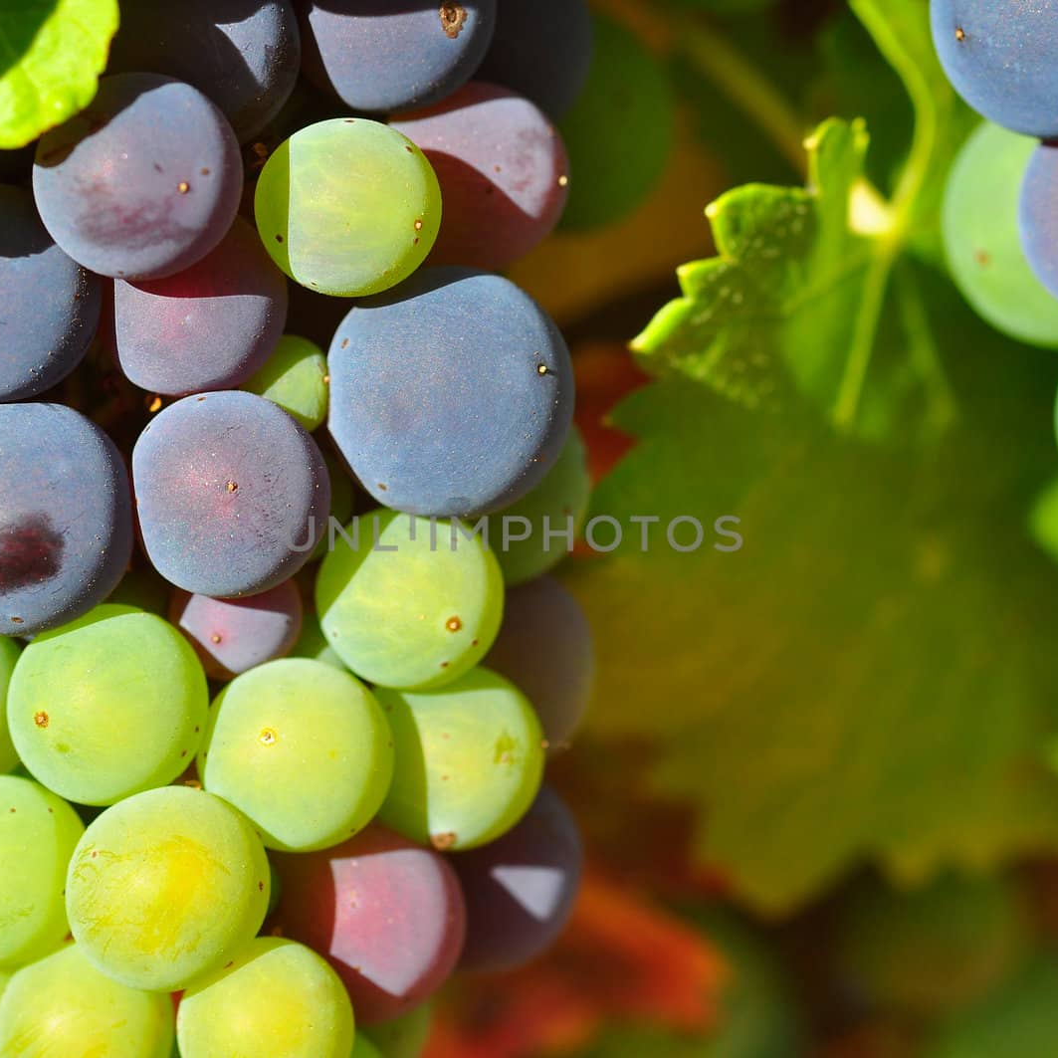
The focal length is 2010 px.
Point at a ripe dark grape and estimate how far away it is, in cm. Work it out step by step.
Location: (450, 392)
Opposite edges: (376, 498), (520, 291)
Span in pixels = √((520 − 376)² + (498 − 291)²) = 252 px
Actual span ≈ 1.4 cm
Distance from the camera = focal length × actual span ÷ span in pixels = 2010 × 1.4 ÷ 252 = 11.2 cm
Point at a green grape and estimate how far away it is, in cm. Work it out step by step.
Location: (1000, 247)
Opposite edges: (963, 140), (1050, 347)
Span in pixels = √((1050 − 963)² + (347 − 140)²) = 225 px
Actual span ≈ 1.5 cm
Distance from the camera = focal length × actual span ÷ span in pixels = 2010 × 1.5 ÷ 225 = 13.4 cm
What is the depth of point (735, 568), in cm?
15.1
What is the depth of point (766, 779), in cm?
17.1
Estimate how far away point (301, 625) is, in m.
0.118
